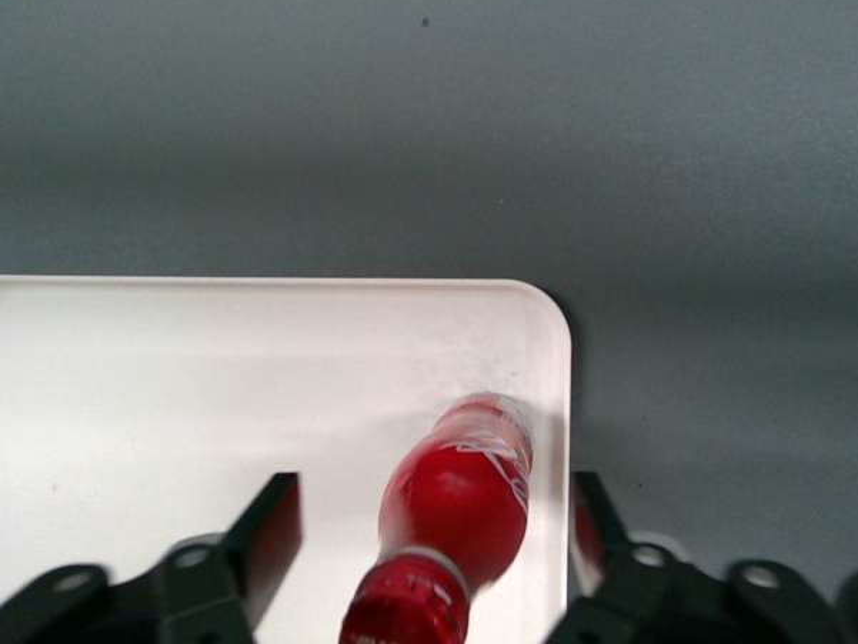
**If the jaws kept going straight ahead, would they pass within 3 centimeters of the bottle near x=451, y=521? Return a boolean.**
true

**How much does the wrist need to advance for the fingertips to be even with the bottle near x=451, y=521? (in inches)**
about 0.5 inches

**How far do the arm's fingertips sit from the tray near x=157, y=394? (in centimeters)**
about 24.3 centimeters

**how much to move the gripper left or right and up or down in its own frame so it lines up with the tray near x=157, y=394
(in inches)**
left by 6.8 inches, down by 0.9 inches

